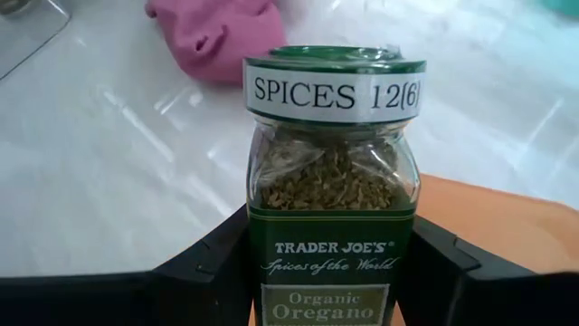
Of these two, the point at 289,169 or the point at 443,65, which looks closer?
the point at 289,169

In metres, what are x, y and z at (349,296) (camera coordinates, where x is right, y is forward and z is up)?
(0.014, 0.075, -0.034)

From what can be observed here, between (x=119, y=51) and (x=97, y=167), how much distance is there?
5.03 inches

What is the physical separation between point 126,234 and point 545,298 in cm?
23.7

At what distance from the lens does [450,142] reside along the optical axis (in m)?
0.190

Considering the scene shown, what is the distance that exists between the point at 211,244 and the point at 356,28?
226 mm

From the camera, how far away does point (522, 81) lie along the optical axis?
0.641 ft

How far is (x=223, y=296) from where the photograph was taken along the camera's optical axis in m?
0.061

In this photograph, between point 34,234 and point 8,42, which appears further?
point 8,42

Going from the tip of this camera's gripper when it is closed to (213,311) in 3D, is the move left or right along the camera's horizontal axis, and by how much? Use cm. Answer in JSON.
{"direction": "left", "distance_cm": 2.6}

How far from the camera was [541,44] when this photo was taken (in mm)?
202

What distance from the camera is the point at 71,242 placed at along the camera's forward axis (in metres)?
0.222

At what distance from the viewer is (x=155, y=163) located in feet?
0.763

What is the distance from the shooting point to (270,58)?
6.8cm

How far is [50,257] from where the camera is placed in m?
0.221

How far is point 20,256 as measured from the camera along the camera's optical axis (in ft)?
0.747

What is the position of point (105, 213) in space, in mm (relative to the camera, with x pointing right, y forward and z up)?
(-146, 225, -38)

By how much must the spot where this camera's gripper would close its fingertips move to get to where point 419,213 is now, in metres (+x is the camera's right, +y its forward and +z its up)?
(0.065, 0.067, -0.011)

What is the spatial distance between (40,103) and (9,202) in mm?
102

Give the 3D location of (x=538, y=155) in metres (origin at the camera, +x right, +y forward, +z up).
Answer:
(0.149, 0.176, 0.005)

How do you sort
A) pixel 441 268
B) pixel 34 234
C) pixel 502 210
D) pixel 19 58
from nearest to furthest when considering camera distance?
pixel 441 268 < pixel 502 210 < pixel 34 234 < pixel 19 58

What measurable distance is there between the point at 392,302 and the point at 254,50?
7.56 inches

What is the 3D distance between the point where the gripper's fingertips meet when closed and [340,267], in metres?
0.038

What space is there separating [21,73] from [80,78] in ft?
0.284

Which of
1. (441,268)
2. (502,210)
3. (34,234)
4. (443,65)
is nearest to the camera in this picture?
(441,268)

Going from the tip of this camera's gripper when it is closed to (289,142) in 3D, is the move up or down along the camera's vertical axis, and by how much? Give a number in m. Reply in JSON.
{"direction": "up", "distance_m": 0.023}

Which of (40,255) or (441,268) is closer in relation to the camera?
(441,268)
